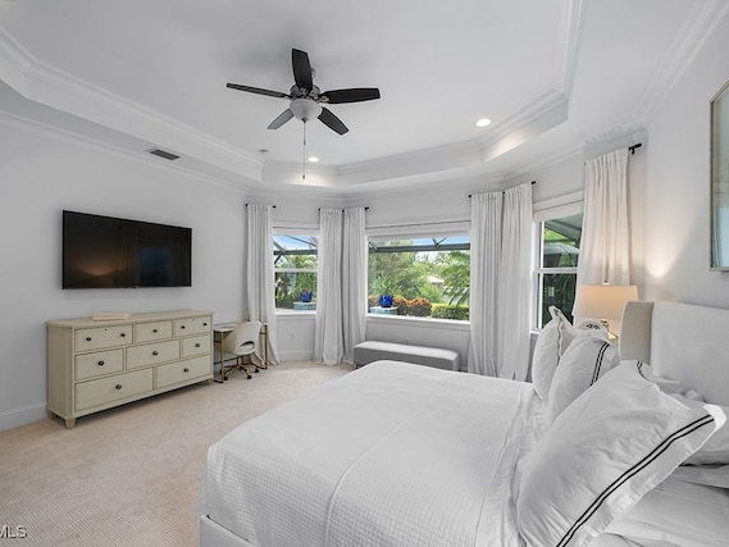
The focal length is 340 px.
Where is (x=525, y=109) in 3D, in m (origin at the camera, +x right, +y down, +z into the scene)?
(1.43, -1.46, 3.10)

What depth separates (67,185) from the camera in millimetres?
2998

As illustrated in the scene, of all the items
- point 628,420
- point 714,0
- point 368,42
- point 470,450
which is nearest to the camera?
point 628,420

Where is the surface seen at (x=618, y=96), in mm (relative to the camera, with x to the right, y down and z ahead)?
(1764, -1238, 2468)

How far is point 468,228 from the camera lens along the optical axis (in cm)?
452

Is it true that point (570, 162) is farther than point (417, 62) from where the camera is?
Yes

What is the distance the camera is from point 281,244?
17.3 feet

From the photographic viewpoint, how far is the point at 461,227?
15.0 feet

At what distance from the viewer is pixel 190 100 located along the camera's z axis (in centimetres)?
285

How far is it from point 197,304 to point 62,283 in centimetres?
144

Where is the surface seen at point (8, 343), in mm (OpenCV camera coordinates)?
(-2975, 587, 2659)

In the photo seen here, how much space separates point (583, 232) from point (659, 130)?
0.96 metres

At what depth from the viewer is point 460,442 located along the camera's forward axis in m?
1.41

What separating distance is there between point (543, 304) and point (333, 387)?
9.80 ft

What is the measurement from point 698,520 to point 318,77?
2971mm

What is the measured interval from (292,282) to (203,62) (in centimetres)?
341

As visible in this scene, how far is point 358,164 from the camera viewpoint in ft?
15.0

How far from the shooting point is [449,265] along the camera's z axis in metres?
4.85

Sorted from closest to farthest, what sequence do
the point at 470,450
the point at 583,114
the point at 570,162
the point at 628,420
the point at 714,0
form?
1. the point at 628,420
2. the point at 470,450
3. the point at 714,0
4. the point at 583,114
5. the point at 570,162

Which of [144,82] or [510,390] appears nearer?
[510,390]

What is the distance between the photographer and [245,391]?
12.3ft

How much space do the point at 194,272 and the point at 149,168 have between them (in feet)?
4.23

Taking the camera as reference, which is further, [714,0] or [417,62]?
[417,62]
